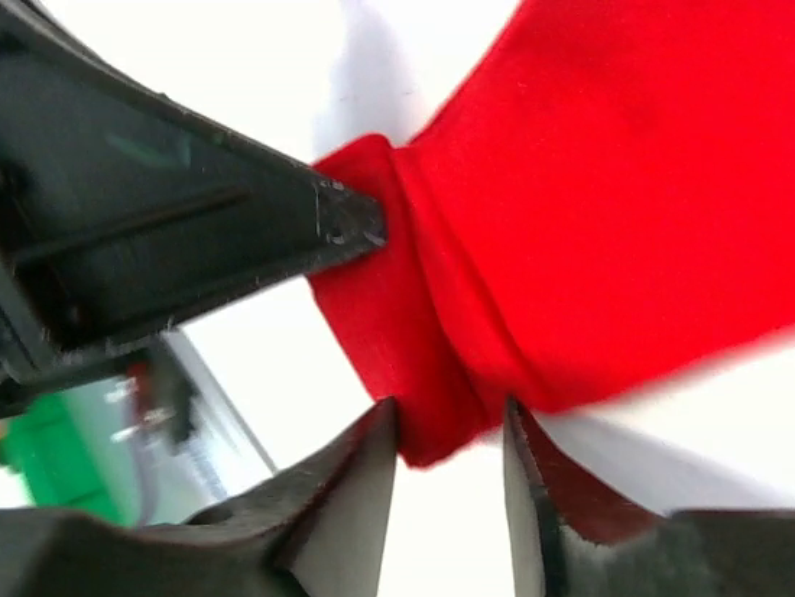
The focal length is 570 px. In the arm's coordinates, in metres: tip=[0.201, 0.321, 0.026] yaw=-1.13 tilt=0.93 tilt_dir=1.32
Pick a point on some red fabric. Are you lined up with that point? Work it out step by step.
Red fabric: at (655, 184)
Where the gripper would land if lowered straight down: (449, 414)
Offset right in the image ≈ 0.045 m
Offset up in the image ≈ 0.061 m
Image right, in the arm's axes = (cos(yaw), sin(yaw)) = (cos(-1.13), sin(-1.13)) = (0.427, -0.904)
Image up, in the arm's axes = (-sin(yaw), cos(yaw)) = (0.904, 0.427)
Move = offset right · image right + offset up · image up = 0.045 · (0.427, -0.904) + 0.061 · (0.904, 0.427) = (0.074, -0.015) m
New position = tip + move = (0.201, 0.321) + (0.074, -0.015) = (0.275, 0.306) m
Distance to move = √(0.074² + (-0.015)²) = 0.076 m
Lined up (within 0.02 m)? 0.076 ≥ 0.02, so no
